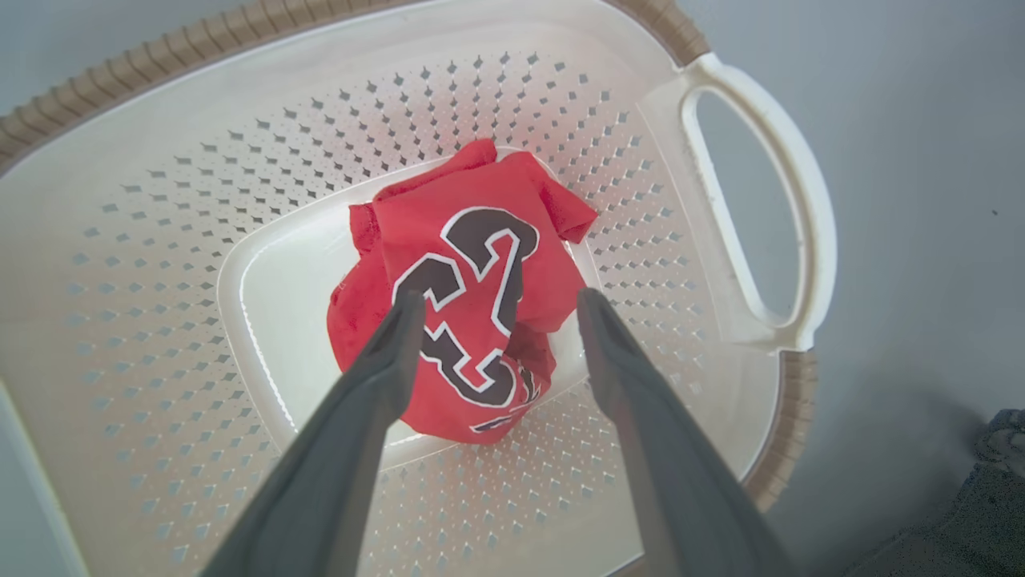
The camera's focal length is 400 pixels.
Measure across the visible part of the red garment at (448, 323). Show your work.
Real span ≈ 17.7 cm
Edge pixels: (423, 433), (491, 141)
Apparent span = √((491 − 423)² + (433 − 141)²) = 300 px
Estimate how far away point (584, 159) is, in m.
0.23
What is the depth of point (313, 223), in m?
0.27
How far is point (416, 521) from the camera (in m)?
0.22
